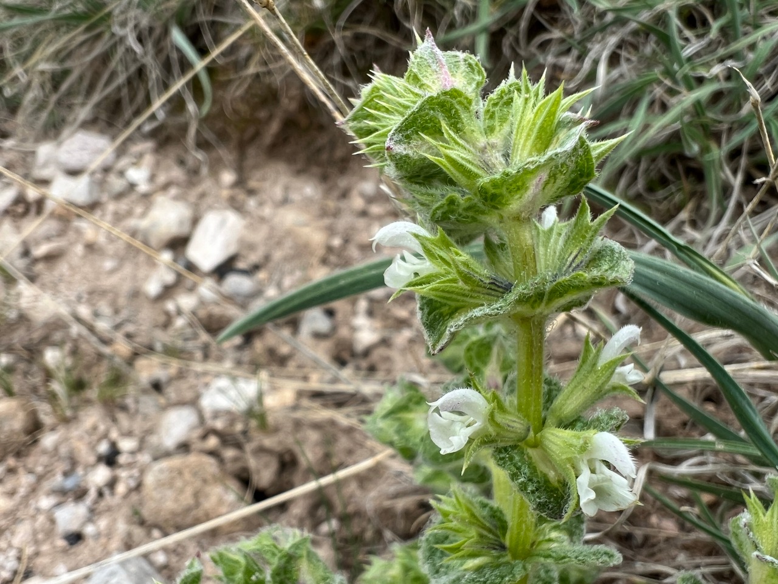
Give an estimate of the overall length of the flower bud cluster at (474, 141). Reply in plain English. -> Approximately 5.1 centimetres.
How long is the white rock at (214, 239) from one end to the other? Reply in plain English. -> Probably 2.8 centimetres.
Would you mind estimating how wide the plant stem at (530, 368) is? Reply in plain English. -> About 0.5 centimetres, judging by the image.
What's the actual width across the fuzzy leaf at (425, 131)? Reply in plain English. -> My estimate is 1.6 centimetres.
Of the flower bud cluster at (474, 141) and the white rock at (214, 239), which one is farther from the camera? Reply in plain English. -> It would be the white rock.
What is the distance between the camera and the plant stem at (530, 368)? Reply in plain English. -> 18.5 centimetres from the camera.
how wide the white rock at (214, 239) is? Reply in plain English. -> 2.0 centimetres wide.
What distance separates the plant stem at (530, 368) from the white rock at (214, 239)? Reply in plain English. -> Best guess: 20.8 centimetres.
